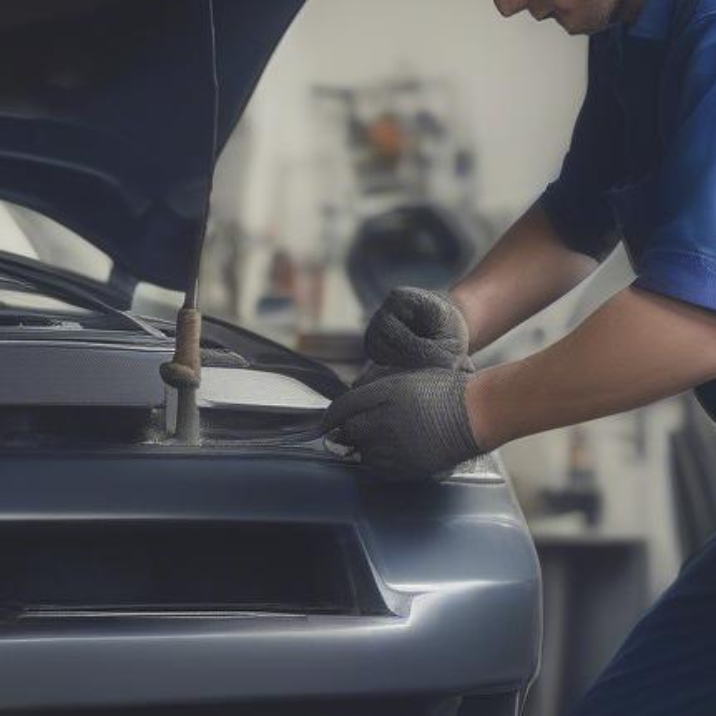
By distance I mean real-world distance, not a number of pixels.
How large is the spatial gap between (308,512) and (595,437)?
3858mm

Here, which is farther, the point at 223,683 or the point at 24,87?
the point at 24,87

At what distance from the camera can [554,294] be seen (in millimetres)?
3233

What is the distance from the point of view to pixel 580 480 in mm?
6453

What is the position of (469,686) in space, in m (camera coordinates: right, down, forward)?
(0.12, 0.35, 2.71)

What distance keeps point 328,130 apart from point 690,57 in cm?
470

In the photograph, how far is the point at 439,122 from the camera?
23.1 feet

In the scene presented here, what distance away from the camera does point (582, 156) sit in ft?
10.4

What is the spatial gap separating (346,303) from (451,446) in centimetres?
466

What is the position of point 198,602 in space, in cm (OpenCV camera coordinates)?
(-17, 26, 262)

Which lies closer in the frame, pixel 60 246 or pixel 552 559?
pixel 60 246

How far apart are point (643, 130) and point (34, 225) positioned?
3.12ft

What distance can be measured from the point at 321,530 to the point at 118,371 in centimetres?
27

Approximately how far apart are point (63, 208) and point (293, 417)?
0.64 meters

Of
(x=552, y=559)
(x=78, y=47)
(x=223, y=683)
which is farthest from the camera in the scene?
(x=552, y=559)

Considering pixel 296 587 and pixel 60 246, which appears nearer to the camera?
pixel 296 587

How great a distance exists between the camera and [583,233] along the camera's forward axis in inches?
127

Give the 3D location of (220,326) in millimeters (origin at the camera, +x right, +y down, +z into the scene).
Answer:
(-181, -41, 3286)

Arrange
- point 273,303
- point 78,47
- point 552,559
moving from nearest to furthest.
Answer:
point 78,47 → point 552,559 → point 273,303

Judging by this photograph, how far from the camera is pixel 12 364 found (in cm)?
258

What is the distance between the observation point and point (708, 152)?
259 cm

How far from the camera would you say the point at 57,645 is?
7.84 feet

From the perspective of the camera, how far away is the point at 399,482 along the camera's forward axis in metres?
2.75
